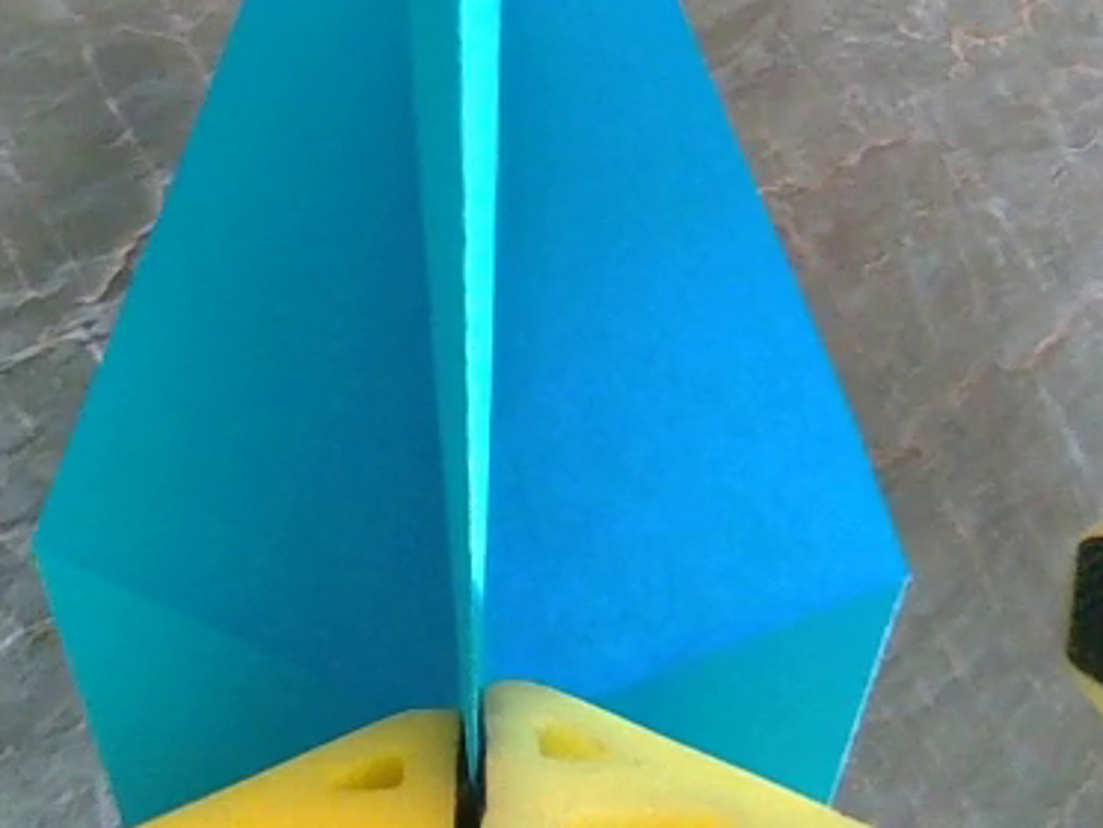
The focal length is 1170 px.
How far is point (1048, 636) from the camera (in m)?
0.236
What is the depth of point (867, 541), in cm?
10.4
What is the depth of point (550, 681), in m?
0.098
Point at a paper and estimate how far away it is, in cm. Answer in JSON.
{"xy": [466, 405], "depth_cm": 8.0}
